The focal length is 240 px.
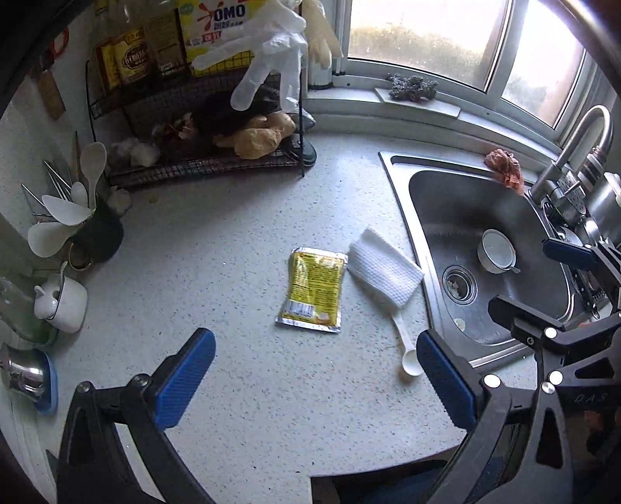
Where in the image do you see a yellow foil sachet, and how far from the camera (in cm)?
(313, 295), 26.2 cm

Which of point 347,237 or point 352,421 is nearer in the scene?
point 352,421

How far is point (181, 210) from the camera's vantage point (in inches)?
12.64

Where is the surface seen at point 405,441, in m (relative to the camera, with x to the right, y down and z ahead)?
(0.097, 0.195, 0.180)

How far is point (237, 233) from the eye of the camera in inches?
11.90

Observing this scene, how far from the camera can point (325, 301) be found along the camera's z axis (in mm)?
259

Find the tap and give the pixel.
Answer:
[571, 147]

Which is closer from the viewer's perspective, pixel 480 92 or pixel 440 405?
pixel 440 405

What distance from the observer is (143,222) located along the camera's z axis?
309mm

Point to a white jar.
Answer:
(64, 302)

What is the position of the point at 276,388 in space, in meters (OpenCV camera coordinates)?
(-0.039, 0.132, 0.211)

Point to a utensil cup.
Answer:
[97,233]

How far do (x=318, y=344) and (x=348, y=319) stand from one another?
4.3 centimetres

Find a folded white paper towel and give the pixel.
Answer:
(385,271)

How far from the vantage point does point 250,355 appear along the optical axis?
0.743 ft

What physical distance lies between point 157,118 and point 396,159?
0.466 meters

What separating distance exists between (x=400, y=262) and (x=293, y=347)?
0.156 metres

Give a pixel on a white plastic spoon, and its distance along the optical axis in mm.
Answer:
(408, 355), 228 mm

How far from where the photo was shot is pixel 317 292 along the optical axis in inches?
10.39

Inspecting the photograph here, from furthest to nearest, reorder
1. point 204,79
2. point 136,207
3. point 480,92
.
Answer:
1. point 480,92
2. point 136,207
3. point 204,79

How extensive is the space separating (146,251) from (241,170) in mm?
203

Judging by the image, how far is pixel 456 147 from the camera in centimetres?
44.3

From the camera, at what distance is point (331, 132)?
431 mm
